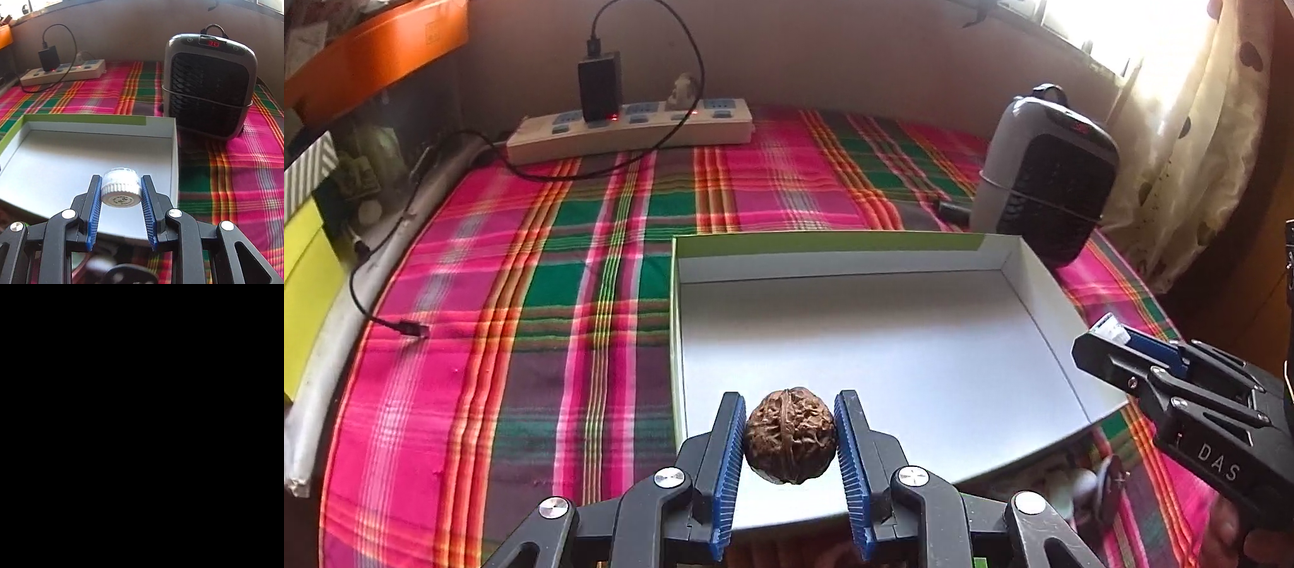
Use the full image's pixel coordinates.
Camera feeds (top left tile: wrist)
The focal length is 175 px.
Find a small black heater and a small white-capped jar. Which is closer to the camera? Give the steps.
Small black heater: at (208, 88), depth ~ 17.5 cm
Small white-capped jar: at (120, 190), depth ~ 9.8 cm
Compare the depths: 9.8 < 17.5
Closer to the camera: small white-capped jar
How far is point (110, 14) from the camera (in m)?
0.397
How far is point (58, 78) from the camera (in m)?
0.424
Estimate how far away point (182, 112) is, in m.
0.213
